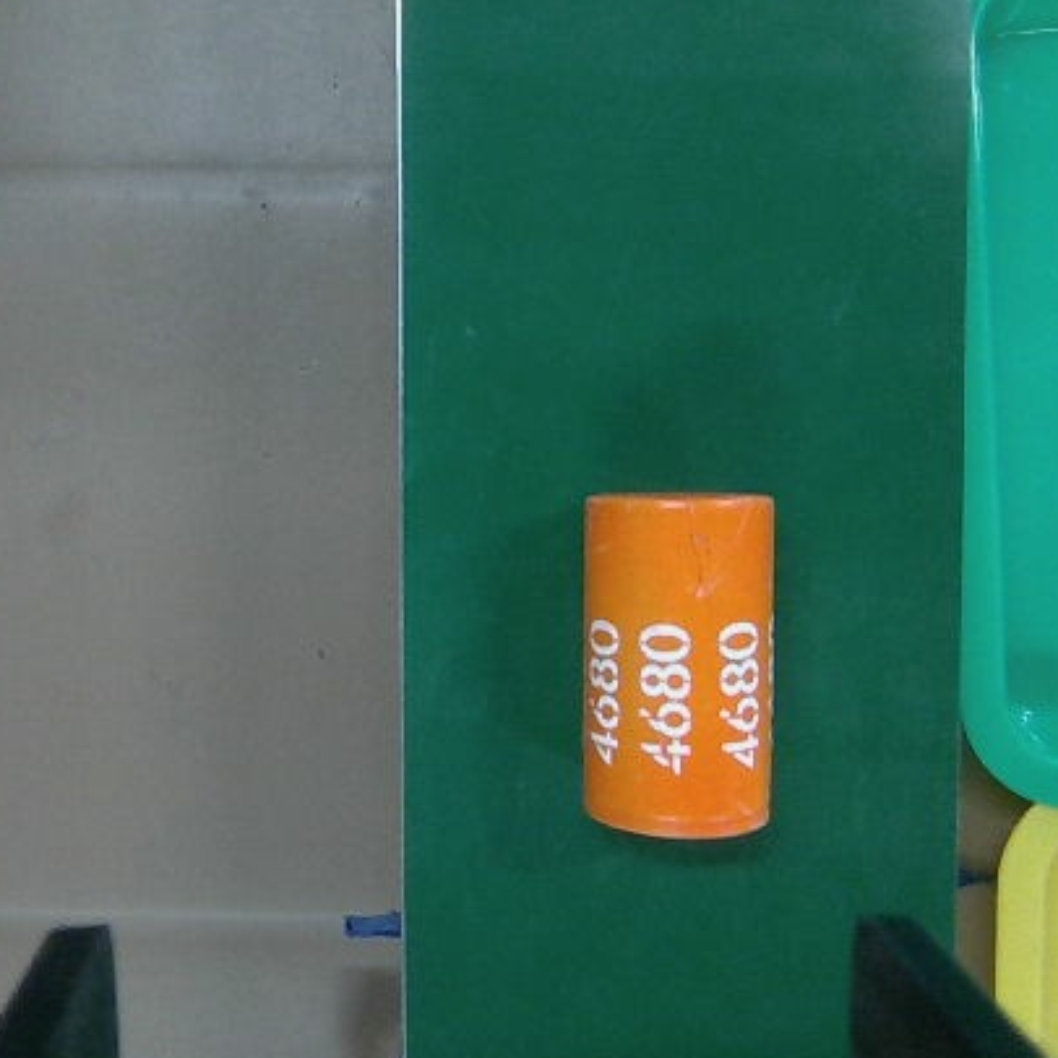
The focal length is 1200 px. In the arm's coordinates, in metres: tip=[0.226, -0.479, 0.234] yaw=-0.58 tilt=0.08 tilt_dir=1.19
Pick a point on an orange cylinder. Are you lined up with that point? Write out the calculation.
Orange cylinder: pixel (676, 663)
Where the gripper would land: (447, 726)
Gap right in the picture ~ 0.054 m
Gap up in the picture ~ 0.021 m
Picture right, in the arm's axes = (cos(yaw), sin(yaw)) = (cos(-0.58), sin(-0.58)) = (0.836, -0.548)
Picture up, in the arm's axes = (-sin(yaw), cos(yaw)) = (0.548, 0.836)
Move = gap right * picture right + gap up * picture up = 0.054 * (0.836, -0.548) + 0.021 * (0.548, 0.836) = (0.057, -0.012) m
New position = tip + move = (0.226, -0.479) + (0.057, -0.012) = (0.283, -0.491) m
Length of the move = sqrt(0.057**2 + (-0.012)**2) = 0.058 m
Lined up (within 0.02 m)? 0.058 >= 0.02, so no
